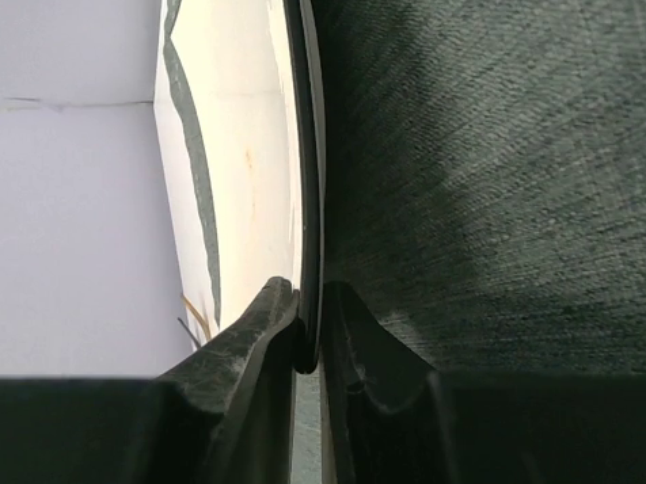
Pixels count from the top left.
What's the front-to-back distance from the point at <501, 477> to the point at <379, 167>, relative to the camera? No need to be exact. Spell it out.
=> Eleven centimetres.
Is it more than 39 centimetres from the camera to the point at <69, 8>? Yes or no?
=> Yes.
In the actual world, the point at <500, 415> is how far from the point at <289, 37>? No need to be exact. Spell it out.
=> Twelve centimetres.
camera to the point at <289, 37> distance pls
No need to be exact. Spell it out.
=> Thirteen centimetres.
